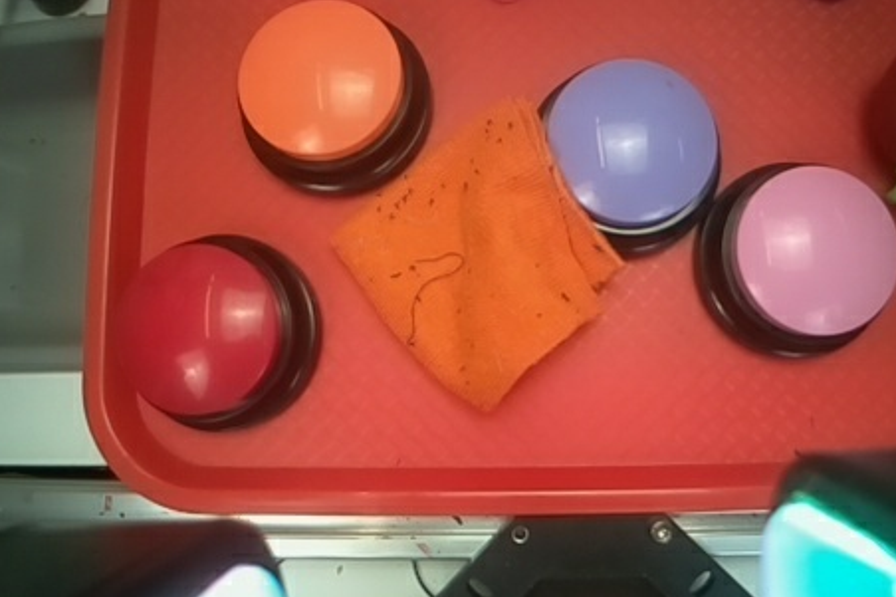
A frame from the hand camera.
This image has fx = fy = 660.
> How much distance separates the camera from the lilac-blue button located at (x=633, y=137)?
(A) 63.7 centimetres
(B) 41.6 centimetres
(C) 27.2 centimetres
(C) 27.2 centimetres
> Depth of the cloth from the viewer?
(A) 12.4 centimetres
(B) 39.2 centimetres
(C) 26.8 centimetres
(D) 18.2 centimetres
(C) 26.8 centimetres
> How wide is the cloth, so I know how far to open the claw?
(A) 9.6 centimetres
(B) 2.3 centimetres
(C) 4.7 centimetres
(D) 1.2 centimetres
(A) 9.6 centimetres
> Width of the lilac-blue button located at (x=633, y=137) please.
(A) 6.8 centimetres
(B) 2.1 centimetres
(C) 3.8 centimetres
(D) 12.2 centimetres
(A) 6.8 centimetres
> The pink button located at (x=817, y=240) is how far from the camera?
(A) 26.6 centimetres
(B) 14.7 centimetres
(A) 26.6 centimetres
